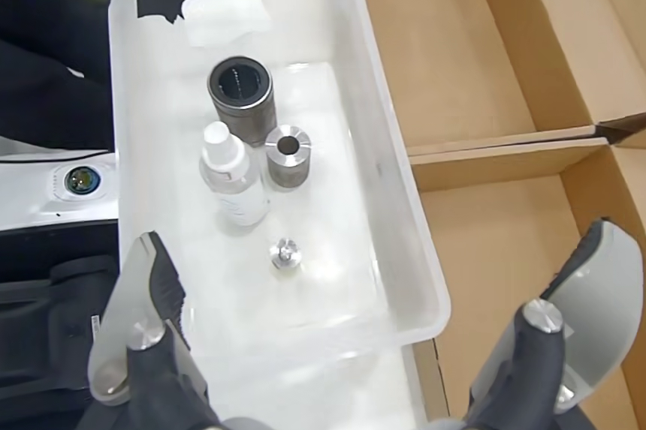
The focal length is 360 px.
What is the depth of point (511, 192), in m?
0.373
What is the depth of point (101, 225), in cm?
54.6
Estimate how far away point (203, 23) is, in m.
0.308
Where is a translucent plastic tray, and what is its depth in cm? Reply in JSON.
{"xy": [367, 286], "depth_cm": 32.7}
